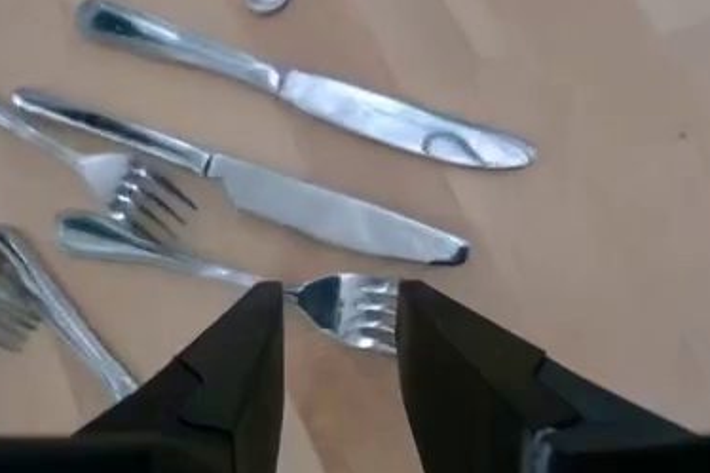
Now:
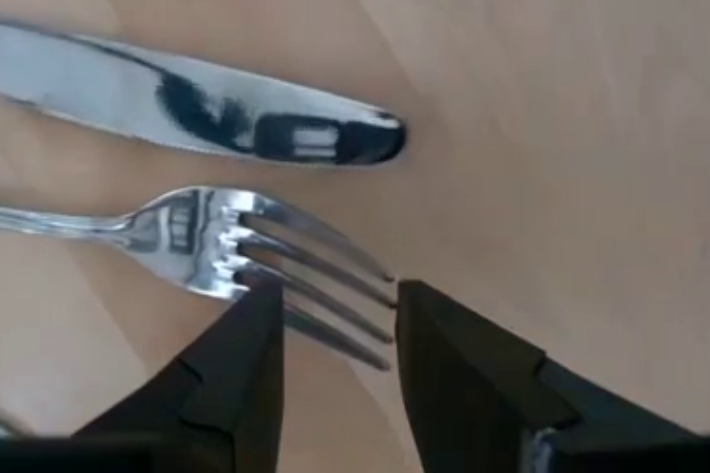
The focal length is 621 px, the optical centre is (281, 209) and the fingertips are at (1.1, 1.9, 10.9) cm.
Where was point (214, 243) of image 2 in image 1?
[352, 308]
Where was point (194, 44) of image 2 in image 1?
[353, 191]
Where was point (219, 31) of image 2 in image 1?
[367, 185]
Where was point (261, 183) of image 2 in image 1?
[382, 274]
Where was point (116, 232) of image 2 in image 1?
[292, 297]
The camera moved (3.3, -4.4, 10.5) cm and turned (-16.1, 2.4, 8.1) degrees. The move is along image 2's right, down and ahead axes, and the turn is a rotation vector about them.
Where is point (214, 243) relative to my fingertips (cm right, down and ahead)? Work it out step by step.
In image 1: (352, 308)
Lens distortion: small
With the camera's turn undone = (352, 308) rotated by (16.1, -2.4, -8.1) degrees = (326, 124)
Shift in y = 124 - 243 = -119 px
Pixels from centre = 124 - 209 = -85 px
Depth = (focal length * move down - pixels from centre * move ahead) / shift = (621 * (-4.4) - (-85) * 10.5) / (-119) = (-2732.4 - (-892.5)) / (-119) = -1839.9 / (-119) = 15.5 cm
Right of the camera = (x - centre x) * depth / focal length = (214 - 281) * 15.5 / 621 = -1.7 cm
Down from the camera = (y - centre y) * depth / focal length = (243 - 209) * 15.5 / 621 = 0.8 cm
From the fingertips = (right, down, depth) - fingertips = (-1.7, 0.8, 15.5) - (1.1, 1.9, 10.9) = (-2.8, -1.1, 4.6) cm
Between the fingers? no
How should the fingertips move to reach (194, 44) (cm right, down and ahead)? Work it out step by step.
In image 1: (353, 191)
Lens distortion: small
With the camera's turn undone = (353, 191) rotated by (16.1, -2.4, -8.1) degrees = (313, 2)
Shift in x = 313 - 194 = 119 px
Pixels from centre = 313 - 281 = 32 px
Depth = (focal length * move right - pixels from centre * move ahead) / shift = (621 * 3.3 - 32 * 10.5) / 119 = (2049.3 - 336) / 119 = 1713.3 / 119 = 14.4 cm
Right of the camera = (x - centre x) * depth / focal length = (194 - 281) * 14.4 / 621 = -2.0 cm
Down from the camera = (y - centre y) * depth / focal length = (44 - 209) * 14.4 / 621 = -3.8 cm
From the fingertips = (right, down, depth) - fingertips = (-2.0, -3.8, 14.4) - (1.1, 1.9, 10.9) = (-3.1, -5.7, 3.5) cm
Between the fingers? no
